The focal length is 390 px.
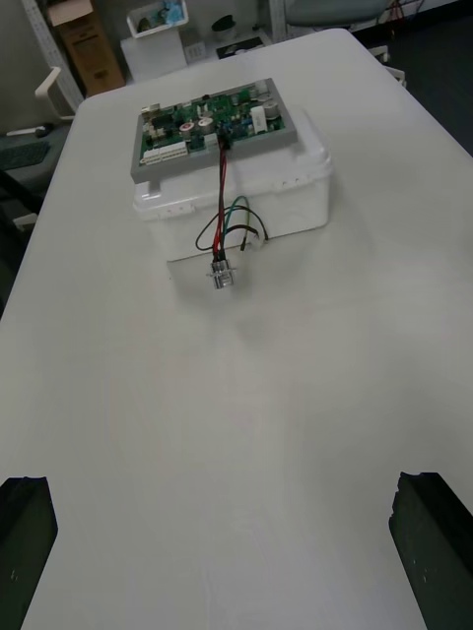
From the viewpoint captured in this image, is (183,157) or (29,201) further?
(29,201)

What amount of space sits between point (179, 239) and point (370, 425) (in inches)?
12.67

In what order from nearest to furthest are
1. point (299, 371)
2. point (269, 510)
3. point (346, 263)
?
point (269, 510) → point (299, 371) → point (346, 263)

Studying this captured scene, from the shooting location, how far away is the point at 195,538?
1.092 feet

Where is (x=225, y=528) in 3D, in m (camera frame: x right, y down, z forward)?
(-0.007, 0.187, 0.334)

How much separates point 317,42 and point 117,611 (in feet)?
4.086

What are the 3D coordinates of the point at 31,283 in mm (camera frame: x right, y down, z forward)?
(-323, -48, 614)

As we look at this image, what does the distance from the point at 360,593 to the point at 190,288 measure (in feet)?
1.235

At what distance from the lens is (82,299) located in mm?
563

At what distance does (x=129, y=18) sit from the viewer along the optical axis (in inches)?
89.76

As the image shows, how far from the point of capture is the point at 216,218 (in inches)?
19.29

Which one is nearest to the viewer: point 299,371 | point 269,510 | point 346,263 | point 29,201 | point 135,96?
point 269,510

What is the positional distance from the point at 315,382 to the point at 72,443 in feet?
0.885

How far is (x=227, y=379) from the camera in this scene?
0.428 meters

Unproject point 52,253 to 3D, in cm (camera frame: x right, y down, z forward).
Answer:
(-30.7, -10.3, 65.5)

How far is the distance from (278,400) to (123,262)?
0.339 meters

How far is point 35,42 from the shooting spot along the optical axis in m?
2.114

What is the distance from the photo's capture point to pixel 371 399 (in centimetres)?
37.9

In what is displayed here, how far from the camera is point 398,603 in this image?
278 mm

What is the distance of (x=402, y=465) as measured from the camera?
1.100 ft

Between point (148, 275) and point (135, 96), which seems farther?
point (135, 96)

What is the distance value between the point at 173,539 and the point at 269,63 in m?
1.094

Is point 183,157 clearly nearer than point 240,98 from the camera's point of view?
Yes
